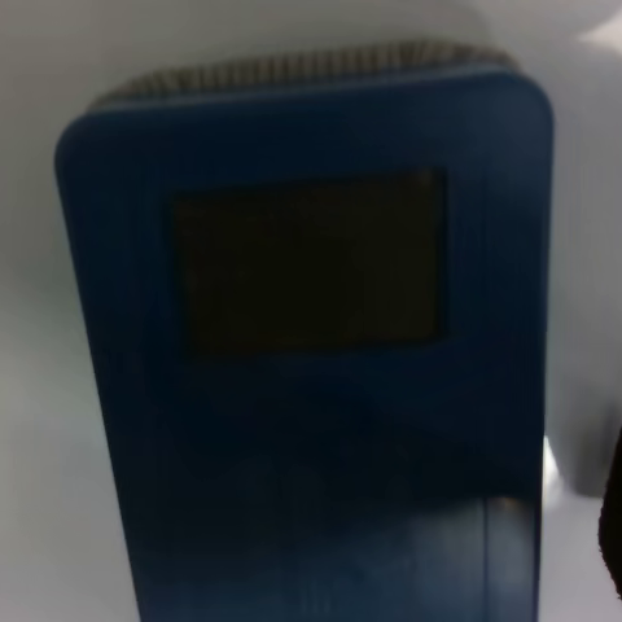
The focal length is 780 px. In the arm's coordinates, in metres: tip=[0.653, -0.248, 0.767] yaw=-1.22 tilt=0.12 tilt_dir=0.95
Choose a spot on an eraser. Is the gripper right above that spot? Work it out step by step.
Eraser: pixel (309, 364)
Spot straight below the gripper: (284, 516)
Error right in the image: about 0.003 m
Error up in the image: about 0.031 m
Image right, in the arm's axes = (cos(yaw), sin(yaw)) = (cos(-1.22), sin(-1.22)) = (0.344, -0.939)
Image up, in the arm's axes = (-sin(yaw), cos(yaw)) = (0.939, 0.344)
Move = error right * image right + error up * image up = 0.003 * (0.344, -0.939) + 0.031 * (0.939, 0.344) = (0.030, 0.008) m
Target = tip + move = (0.653, -0.248) + (0.030, 0.008) = (0.683, -0.240) m
Length of the move = sqrt(0.030^2 + 0.008^2) = 0.031 m
Lined up (within 0.02 m)? 0.031 >= 0.02, so no
